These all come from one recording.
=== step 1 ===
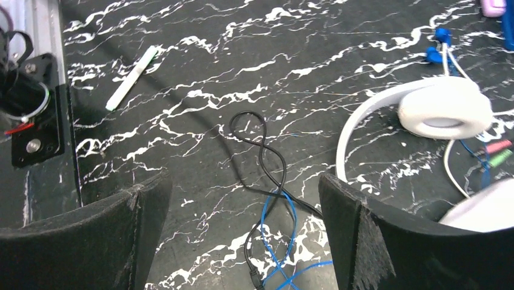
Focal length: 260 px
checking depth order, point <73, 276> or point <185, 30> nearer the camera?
Between point <73, 276> and point <185, 30>, the one more in the foreground is point <73, 276>.
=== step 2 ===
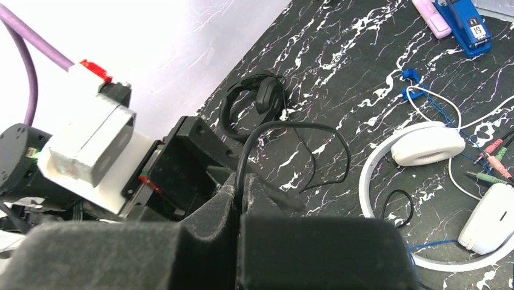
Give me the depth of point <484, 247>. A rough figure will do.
Point <484, 247> sits 301mm from the camera.
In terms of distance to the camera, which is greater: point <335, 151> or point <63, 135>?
Between point <335, 151> and point <63, 135>, the object deeper in the scene is point <335, 151>.
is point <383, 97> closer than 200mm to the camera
No.
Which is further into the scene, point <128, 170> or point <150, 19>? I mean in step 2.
Out of point <128, 170> and point <150, 19>, the one further from the camera is point <150, 19>.
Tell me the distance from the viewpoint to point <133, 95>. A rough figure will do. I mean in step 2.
The camera is separated from point <133, 95> by 677mm.
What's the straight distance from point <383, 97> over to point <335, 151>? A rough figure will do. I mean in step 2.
distance from point <383, 97> to point <335, 151> is roughly 135mm
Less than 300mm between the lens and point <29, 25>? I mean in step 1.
No.
